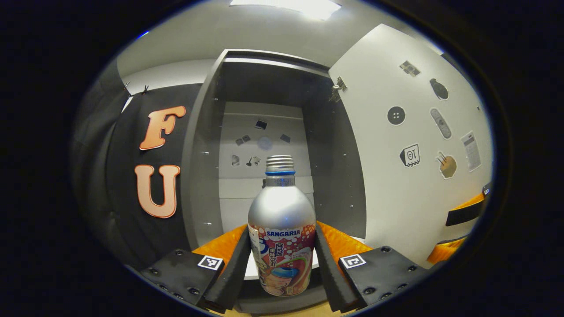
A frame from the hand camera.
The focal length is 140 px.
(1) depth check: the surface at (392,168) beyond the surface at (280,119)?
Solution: no
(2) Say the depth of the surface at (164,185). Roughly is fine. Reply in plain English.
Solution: 49 centimetres from the camera.
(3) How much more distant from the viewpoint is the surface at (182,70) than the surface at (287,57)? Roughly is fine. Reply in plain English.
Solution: Around 37 centimetres, I think.
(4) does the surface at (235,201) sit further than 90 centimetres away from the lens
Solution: no
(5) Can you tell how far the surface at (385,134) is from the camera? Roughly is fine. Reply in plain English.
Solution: Approximately 22 centimetres.
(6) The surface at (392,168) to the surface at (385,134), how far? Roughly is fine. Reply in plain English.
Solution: My estimate is 8 centimetres.
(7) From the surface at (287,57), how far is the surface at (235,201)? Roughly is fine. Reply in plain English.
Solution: The distance is about 56 centimetres.
